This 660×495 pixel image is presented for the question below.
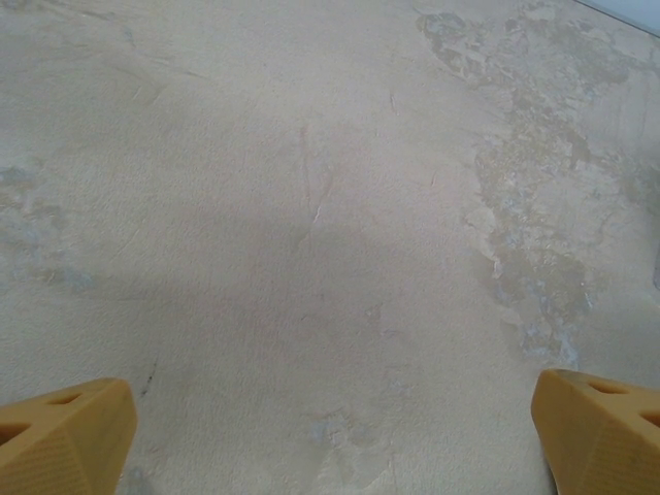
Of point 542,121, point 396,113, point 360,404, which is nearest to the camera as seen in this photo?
point 360,404

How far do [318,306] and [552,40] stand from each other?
1.217ft

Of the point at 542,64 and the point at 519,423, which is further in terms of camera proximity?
the point at 542,64

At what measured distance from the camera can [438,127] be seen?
27.9 cm

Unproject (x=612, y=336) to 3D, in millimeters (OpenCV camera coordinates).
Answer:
(180, 58, 250)

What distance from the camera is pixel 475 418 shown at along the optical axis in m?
0.198

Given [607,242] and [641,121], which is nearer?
[607,242]

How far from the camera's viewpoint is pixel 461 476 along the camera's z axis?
0.601 ft

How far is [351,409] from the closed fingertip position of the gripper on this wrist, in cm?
9.6

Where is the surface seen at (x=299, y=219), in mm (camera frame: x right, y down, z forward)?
(-14, -14, 213)

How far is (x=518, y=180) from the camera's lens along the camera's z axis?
0.927 feet

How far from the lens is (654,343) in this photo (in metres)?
0.258

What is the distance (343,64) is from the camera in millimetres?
275

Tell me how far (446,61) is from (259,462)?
30.4 cm

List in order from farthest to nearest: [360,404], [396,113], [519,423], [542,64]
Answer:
[542,64]
[396,113]
[519,423]
[360,404]

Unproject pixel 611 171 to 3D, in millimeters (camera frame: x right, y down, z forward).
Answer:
(233, -60, 325)

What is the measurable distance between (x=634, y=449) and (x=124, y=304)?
0.170 metres

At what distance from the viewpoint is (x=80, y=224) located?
0.578ft

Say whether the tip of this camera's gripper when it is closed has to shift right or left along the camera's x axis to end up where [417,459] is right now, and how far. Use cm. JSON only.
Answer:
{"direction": "right", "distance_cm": 4.0}

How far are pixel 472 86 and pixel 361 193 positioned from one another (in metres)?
0.155

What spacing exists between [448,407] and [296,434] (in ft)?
0.252

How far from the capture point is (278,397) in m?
0.173

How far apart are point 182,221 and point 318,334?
8.4cm

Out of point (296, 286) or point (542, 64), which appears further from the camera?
point (542, 64)

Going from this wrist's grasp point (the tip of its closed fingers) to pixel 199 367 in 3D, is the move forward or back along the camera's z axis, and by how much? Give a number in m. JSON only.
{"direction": "forward", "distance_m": 0.074}

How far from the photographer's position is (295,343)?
0.184 meters

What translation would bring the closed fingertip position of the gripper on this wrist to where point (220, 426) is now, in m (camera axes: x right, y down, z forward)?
(-0.043, 0.039, 0.067)
